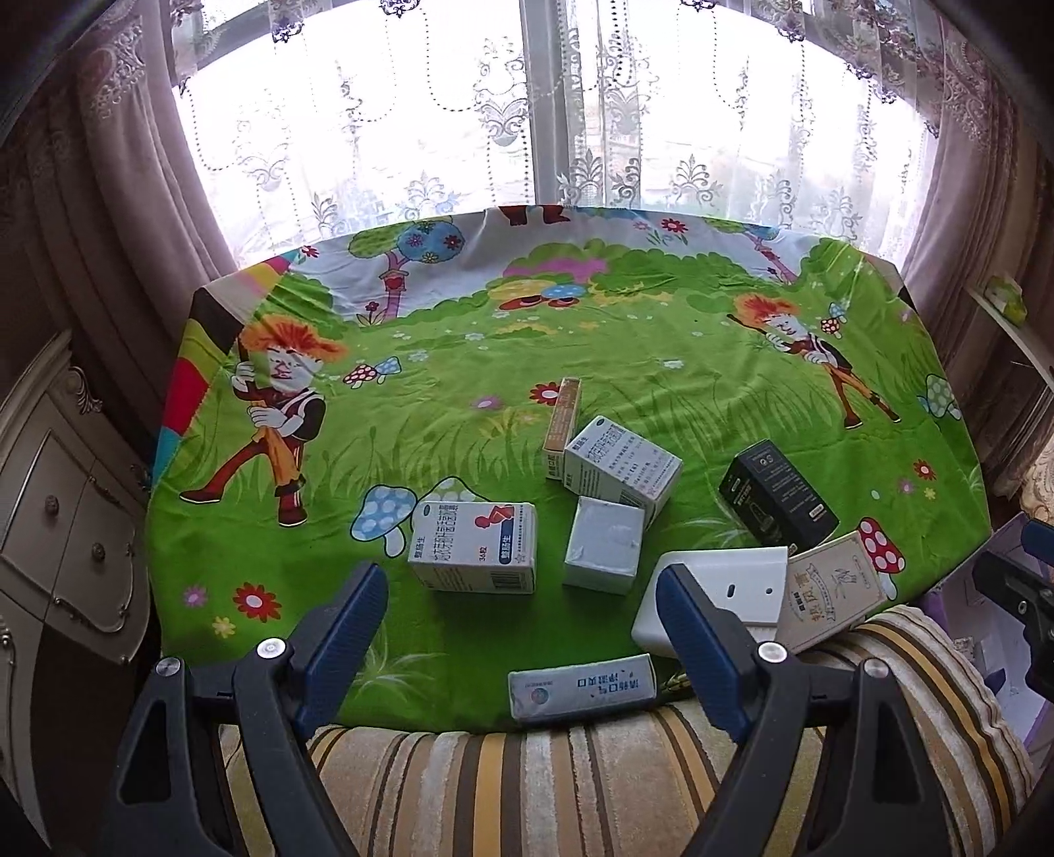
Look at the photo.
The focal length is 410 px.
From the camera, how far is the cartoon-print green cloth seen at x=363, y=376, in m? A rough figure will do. 0.39 m.
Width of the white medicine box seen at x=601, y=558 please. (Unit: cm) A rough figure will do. 4 cm.
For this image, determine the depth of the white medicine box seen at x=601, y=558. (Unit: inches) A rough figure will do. 8 in.
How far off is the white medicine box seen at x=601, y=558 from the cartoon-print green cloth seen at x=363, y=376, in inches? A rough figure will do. 12 in.
